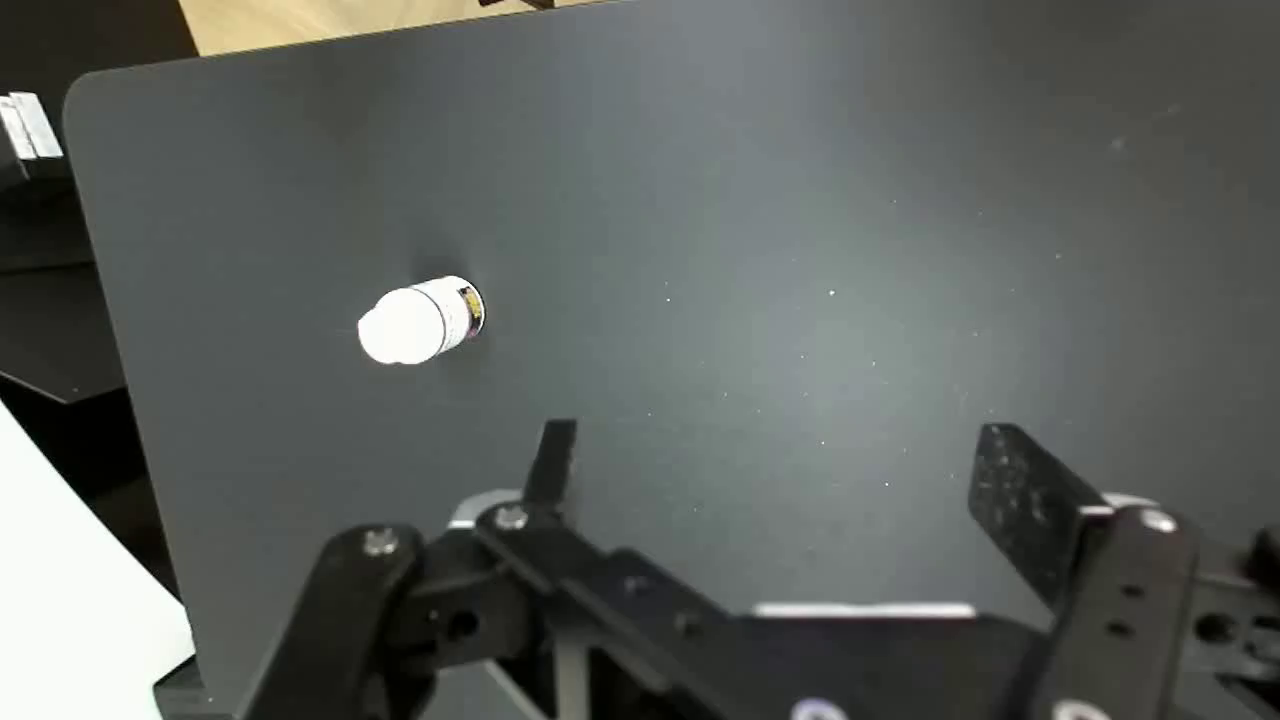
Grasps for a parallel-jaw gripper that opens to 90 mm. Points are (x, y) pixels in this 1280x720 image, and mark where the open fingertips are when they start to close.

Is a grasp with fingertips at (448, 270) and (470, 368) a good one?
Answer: No

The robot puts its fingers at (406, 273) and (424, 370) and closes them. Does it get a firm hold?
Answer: Yes

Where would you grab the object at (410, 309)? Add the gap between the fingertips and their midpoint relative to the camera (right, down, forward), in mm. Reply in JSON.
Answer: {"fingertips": [[391, 278], [431, 370]], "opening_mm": 76, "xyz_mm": [-178, -30, 564]}

